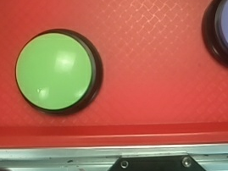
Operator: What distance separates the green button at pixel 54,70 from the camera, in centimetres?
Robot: 25.3 cm
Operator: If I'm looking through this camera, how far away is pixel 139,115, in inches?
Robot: 11.1 in
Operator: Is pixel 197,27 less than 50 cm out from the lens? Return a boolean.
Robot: True
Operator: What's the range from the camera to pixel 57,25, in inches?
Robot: 11.4 in
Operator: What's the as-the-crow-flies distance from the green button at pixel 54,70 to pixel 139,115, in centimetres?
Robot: 9.4 cm
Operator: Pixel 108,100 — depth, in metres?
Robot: 0.284 m
